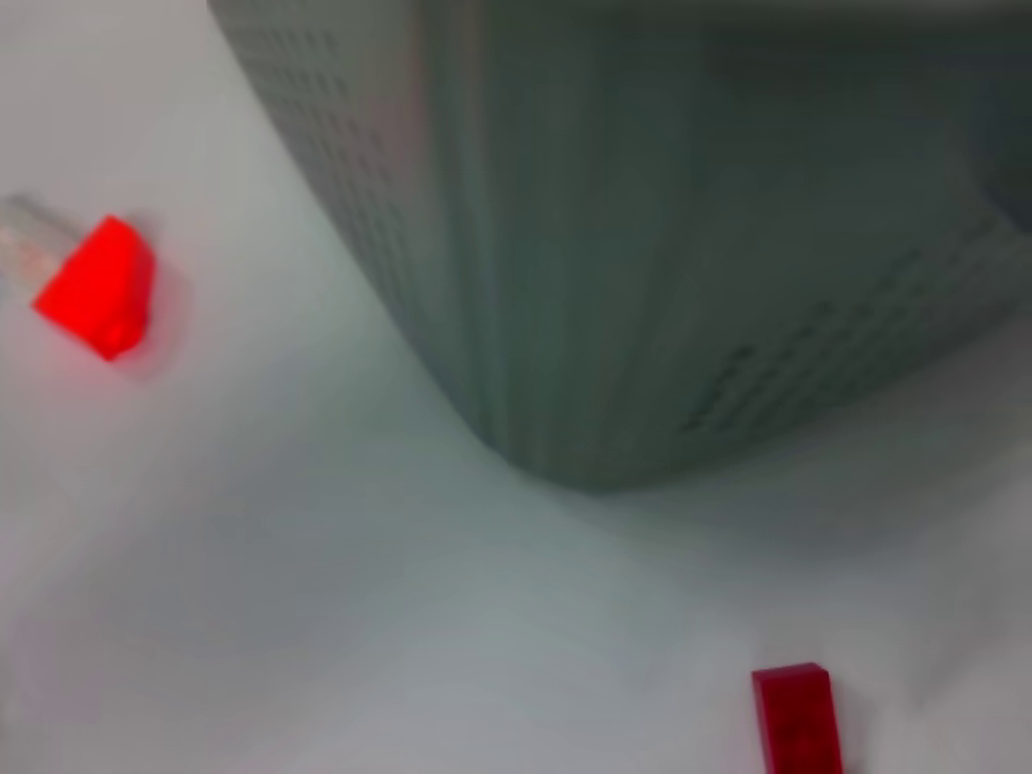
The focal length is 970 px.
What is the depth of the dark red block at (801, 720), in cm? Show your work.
Real size ≈ 1.7 cm
Endpoints: (760, 727), (835, 716)
Size in pixels = √((835 - 760)² + (727 - 716)²) = 76 px
Distance from the camera = focal length · real size / size in pixels = 970 · 1.7 / 76 = 21.7 cm
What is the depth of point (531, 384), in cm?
18.3
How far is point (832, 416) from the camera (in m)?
0.25
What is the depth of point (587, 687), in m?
0.23
